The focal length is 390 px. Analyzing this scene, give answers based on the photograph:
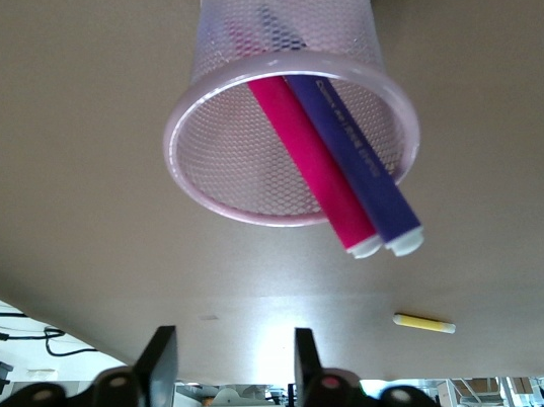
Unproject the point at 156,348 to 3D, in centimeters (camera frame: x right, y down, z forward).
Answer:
(-4.1, 5.1, 13.7)

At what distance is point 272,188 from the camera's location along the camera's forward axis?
0.598 ft

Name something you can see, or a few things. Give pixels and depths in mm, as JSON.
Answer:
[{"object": "cup", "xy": [231, 153], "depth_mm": 172}, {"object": "purple pen", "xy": [355, 165], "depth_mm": 130}, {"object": "pink pen", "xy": [310, 167], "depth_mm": 135}]

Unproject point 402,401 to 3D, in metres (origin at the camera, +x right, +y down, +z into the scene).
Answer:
(0.035, 0.053, 0.104)

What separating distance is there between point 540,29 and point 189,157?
188 mm

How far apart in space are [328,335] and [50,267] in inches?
18.91

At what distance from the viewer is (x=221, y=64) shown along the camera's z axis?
0.12 meters

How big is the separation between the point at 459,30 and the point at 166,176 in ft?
0.71

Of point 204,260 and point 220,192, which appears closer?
point 220,192

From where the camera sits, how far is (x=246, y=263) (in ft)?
1.46

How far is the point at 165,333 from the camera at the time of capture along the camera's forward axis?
14.7cm

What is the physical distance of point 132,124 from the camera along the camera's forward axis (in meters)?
0.26

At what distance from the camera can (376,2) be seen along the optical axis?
188 mm

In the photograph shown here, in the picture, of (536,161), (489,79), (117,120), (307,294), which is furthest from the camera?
(307,294)

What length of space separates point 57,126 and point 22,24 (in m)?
0.07

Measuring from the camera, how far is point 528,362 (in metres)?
0.94

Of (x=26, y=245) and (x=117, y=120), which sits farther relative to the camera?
(x=26, y=245)

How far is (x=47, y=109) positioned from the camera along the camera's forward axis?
0.802 feet
